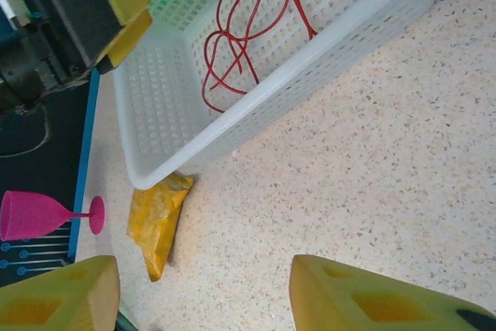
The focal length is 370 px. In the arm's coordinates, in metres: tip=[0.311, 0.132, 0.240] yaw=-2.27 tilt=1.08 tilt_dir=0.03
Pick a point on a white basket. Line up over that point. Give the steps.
White basket: at (183, 111)
Where the gripper would land: (485, 247)
Offset right in the image ≈ -0.280 m
Offset up in the image ≈ 0.163 m
Image right, in the arm's axes = (cos(yaw), sin(yaw)) = (cos(-2.27), sin(-2.27)) = (-0.644, -0.765)
Image up, in the arm's axes = (-sin(yaw), cos(yaw)) = (0.765, -0.644)
Move = offset right * image right + offset up * image up = -0.280 * (-0.644, -0.765) + 0.163 * (0.765, -0.644) = (0.305, 0.109) m
New position = tip + move = (0.311, 0.132) + (0.305, 0.109) = (0.616, 0.241) m
Distance to move = sqrt(0.305^2 + 0.109^2) = 0.324 m
Lined up before moving (within 0.02 m)? 0.324 >= 0.02, so no
